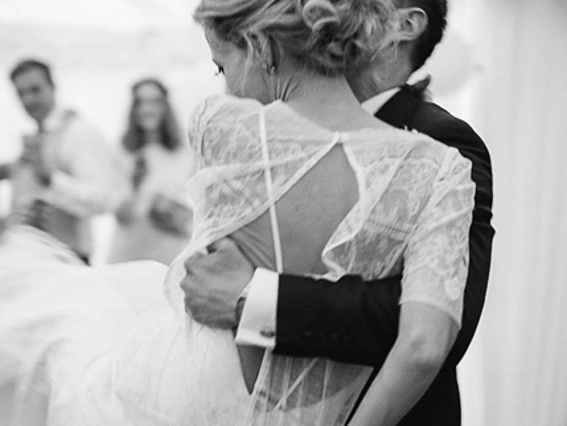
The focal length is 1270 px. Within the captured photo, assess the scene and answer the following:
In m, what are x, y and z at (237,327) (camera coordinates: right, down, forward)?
(-0.07, 0.16, 1.78)

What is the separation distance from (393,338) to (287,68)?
404 millimetres

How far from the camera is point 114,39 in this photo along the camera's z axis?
7564 mm

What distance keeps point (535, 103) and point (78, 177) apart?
2.02 meters

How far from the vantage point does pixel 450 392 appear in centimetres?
191

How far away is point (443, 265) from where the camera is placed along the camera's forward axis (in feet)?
5.73

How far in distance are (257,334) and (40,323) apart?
71cm

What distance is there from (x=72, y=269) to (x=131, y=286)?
214 mm

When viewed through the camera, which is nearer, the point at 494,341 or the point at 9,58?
the point at 494,341

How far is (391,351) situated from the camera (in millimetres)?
1736

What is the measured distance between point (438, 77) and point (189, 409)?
3447mm

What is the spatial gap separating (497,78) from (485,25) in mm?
229

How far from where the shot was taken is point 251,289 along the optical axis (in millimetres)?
1743

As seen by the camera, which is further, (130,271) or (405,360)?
(130,271)

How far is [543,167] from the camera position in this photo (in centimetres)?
568

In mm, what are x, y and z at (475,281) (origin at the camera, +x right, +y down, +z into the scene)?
(285, 102, 1903)

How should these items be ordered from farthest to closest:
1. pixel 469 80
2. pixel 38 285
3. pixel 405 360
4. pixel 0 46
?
pixel 0 46 → pixel 469 80 → pixel 38 285 → pixel 405 360

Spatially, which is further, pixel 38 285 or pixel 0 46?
pixel 0 46

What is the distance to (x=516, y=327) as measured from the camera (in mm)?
5596

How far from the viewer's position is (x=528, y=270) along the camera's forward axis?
5630 millimetres

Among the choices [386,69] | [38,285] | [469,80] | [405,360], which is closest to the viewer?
[405,360]

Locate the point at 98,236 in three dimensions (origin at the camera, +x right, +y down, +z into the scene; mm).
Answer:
(-1151, 144, 7877)

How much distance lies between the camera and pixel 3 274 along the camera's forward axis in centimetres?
258
